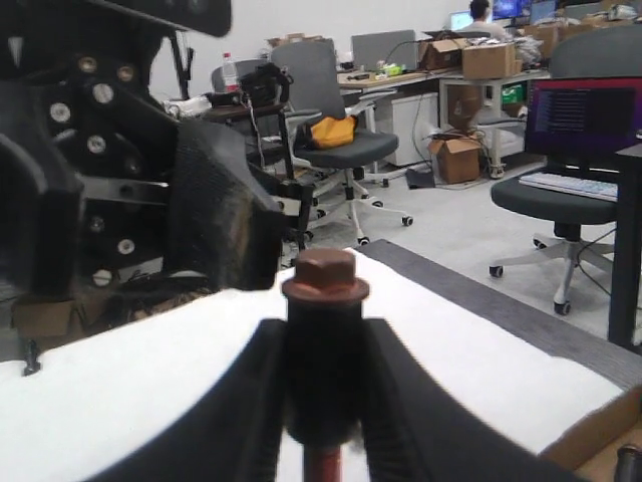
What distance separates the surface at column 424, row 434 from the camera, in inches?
2.8

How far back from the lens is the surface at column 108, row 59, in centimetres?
18.3

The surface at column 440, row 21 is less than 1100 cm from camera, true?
yes

